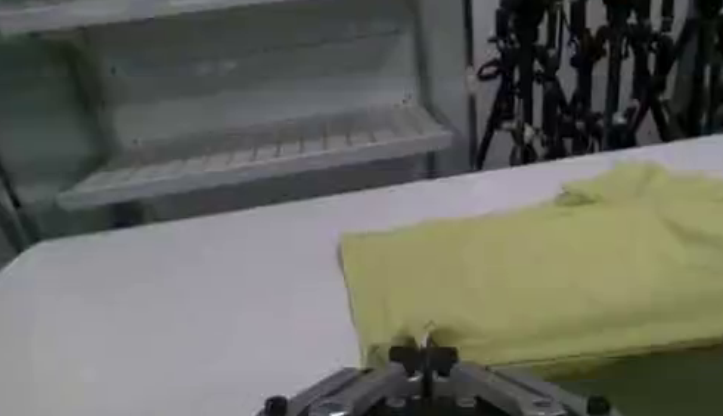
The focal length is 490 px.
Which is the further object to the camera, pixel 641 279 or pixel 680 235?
pixel 680 235

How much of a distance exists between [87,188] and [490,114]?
1077 mm

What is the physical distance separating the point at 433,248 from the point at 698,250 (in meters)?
0.253

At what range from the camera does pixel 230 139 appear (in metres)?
1.351

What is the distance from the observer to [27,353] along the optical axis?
441 millimetres

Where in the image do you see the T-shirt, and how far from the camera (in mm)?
[627, 267], 423 mm

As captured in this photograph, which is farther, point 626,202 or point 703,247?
point 626,202

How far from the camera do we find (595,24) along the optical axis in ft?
4.378

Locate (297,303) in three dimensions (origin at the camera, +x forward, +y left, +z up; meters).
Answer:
(0.453, 0.059, -0.089)

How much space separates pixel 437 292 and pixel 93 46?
131.3 centimetres

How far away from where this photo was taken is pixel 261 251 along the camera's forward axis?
1.853 feet

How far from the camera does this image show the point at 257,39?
55.11 inches

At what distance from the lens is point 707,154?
0.661 meters

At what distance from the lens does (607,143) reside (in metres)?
1.296

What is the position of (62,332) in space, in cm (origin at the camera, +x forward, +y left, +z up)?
(46.3, 27.8, -11.7)

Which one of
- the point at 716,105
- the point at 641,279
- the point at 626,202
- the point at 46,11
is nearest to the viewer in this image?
the point at 641,279

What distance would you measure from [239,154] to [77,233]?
432 mm

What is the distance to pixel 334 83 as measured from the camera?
1458 mm
